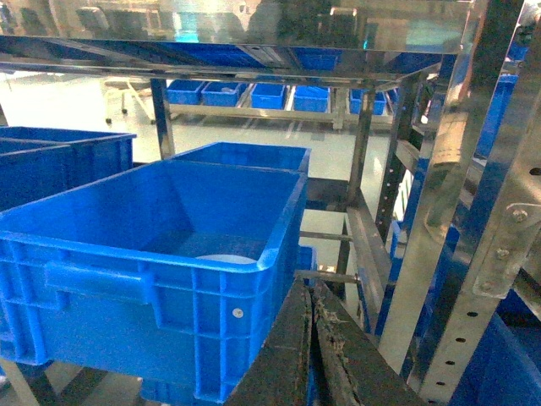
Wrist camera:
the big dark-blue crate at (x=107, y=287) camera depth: 30.9cm
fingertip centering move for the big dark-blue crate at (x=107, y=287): left by 16.7cm / down by 14.6cm
